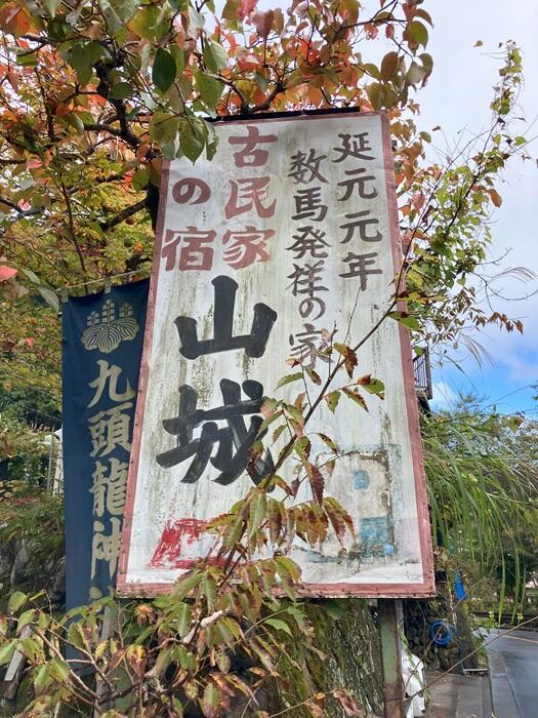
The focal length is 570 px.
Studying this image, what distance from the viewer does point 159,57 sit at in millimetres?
2074

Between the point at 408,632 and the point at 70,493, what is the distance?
8.38 m

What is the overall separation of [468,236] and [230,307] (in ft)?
10.9

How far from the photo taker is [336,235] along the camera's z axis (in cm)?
294

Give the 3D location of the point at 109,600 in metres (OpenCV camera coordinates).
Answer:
(-0.67, 1.00, 2.39)

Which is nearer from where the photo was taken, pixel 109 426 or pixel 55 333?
pixel 109 426

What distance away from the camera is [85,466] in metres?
3.31

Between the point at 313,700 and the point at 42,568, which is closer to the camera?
the point at 313,700

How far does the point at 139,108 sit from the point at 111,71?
37cm

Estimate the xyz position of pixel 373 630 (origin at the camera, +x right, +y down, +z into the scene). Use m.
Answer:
(0.72, 1.87, 3.97)

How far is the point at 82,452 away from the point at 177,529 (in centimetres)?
112

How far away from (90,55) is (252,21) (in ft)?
3.56

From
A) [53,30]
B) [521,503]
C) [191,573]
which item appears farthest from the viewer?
[521,503]

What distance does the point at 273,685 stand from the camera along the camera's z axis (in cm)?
280

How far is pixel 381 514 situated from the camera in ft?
7.75

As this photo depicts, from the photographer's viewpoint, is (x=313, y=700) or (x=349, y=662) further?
(x=349, y=662)

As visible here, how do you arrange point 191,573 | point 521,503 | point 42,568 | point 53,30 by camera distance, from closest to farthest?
point 191,573, point 53,30, point 521,503, point 42,568

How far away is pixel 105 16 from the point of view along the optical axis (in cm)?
220

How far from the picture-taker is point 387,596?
222 centimetres

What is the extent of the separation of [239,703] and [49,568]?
2673mm

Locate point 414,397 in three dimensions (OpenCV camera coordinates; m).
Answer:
(0.64, 0.17, 2.54)

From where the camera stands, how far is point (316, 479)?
5.22ft

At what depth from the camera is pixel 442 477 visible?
126 inches
